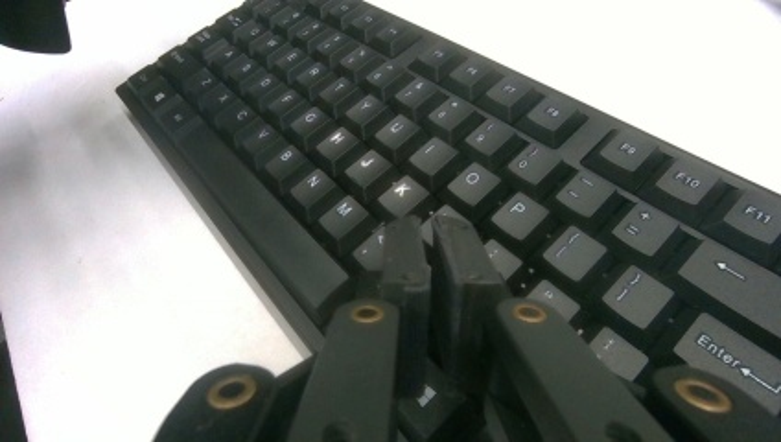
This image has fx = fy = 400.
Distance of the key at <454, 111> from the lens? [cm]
15.2
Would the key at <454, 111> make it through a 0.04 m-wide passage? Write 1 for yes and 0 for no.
1
